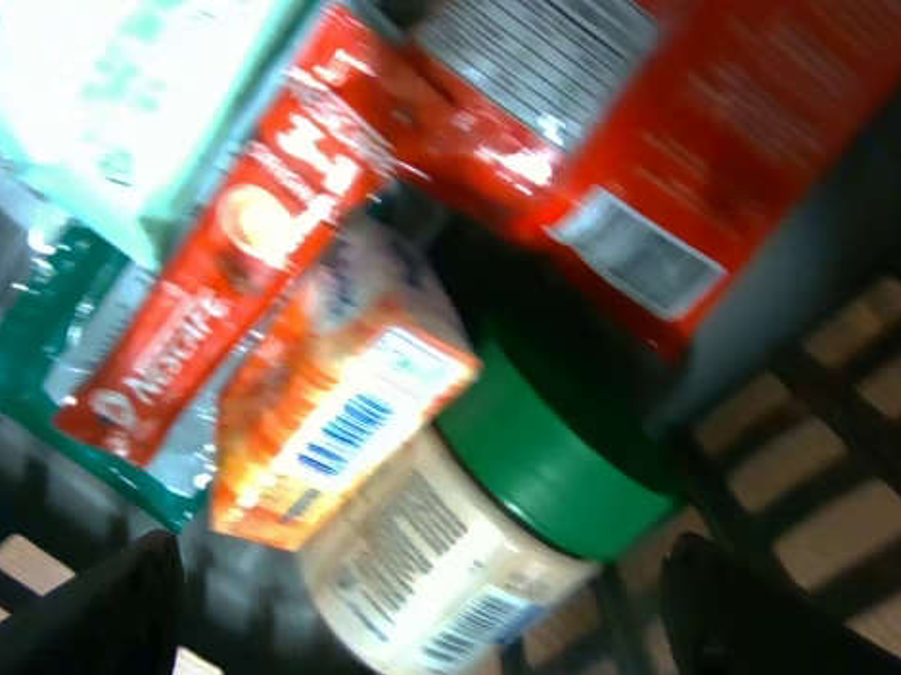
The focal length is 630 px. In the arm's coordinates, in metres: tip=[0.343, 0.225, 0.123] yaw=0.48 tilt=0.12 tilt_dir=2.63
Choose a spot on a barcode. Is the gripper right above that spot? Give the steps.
Barcode: pixel (648, 265)
Where the gripper would land: (426, 424)
Offset right in the image: about 0.052 m
Offset up in the image: about 0.031 m
Image right, in the arm's axes = (cos(yaw), sin(yaw)) = (cos(0.48), sin(0.48)) = (0.887, 0.462)
Image up, in the arm's axes = (-sin(yaw), cos(yaw)) = (-0.462, 0.887)
Move = offset right * image right + offset up * image up = 0.052 * (0.887, 0.462) + 0.031 * (-0.462, 0.887) = (0.032, 0.052) m
Target = tip + move = (0.343, 0.225) + (0.032, 0.052) = (0.375, 0.277) m
Length of the move = sqrt(0.032^2 + 0.052^2) = 0.061 m
Lined up (within 0.02 m)? 0.061 >= 0.02, so no
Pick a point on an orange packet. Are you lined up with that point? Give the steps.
Orange packet: pixel (363, 363)
Where the gripper would land: (426, 424)
Offset right in the image: about -0.014 m
Offset up in the image: about 0.016 m
Image right, in the arm's axes = (cos(yaw), sin(yaw)) = (cos(0.48), sin(0.48)) = (0.887, 0.462)
Image up, in the arm's axes = (-sin(yaw), cos(yaw)) = (-0.462, 0.887)
Move = offset right * image right + offset up * image up = -0.014 * (0.887, 0.462) + 0.016 * (-0.462, 0.887) = (-0.020, 0.008) m
Target = tip + move = (0.343, 0.225) + (-0.020, 0.008) = (0.323, 0.233) m
Length of the move = sqrt((-0.020)^2 + 0.008^2) = 0.022 m
Lined up (within 0.02 m)? 0.022 >= 0.02, so no
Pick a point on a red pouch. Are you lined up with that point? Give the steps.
Red pouch: pixel (349, 114)
Where the gripper would land: (426, 424)
Offset right in the image: about -0.020 m
Offset up in the image: about 0.066 m
Image right, in the arm's axes = (cos(yaw), sin(yaw)) = (cos(0.48), sin(0.48)) = (0.887, 0.462)
Image up, in the arm's axes = (-sin(yaw), cos(yaw)) = (-0.462, 0.887)
Move = offset right * image right + offset up * image up = -0.020 * (0.887, 0.462) + 0.066 * (-0.462, 0.887) = (-0.048, 0.049) m
Target = tip + move = (0.343, 0.225) + (-0.048, 0.049) = (0.295, 0.274) m
Length of the move = sqrt((-0.048)^2 + 0.049^2) = 0.069 m
Lined up (within 0.02 m)? 0.069 >= 0.02, so no
